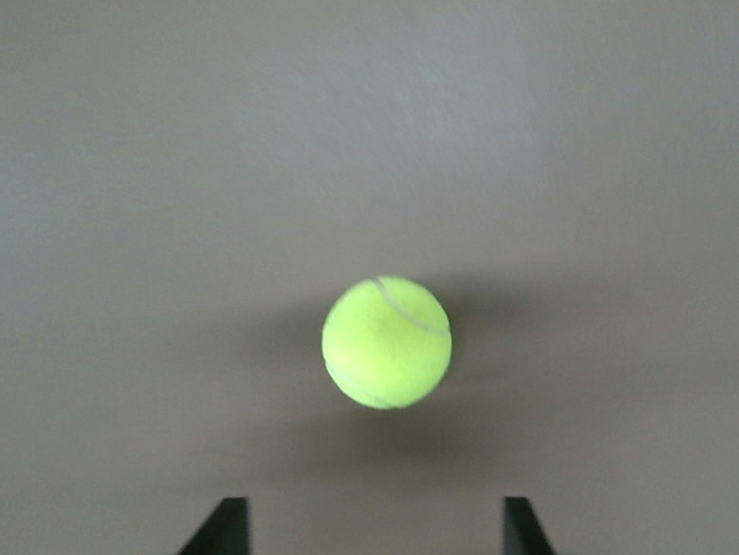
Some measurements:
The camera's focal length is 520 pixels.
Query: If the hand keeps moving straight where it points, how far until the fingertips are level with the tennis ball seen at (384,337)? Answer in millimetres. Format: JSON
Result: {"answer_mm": 89}
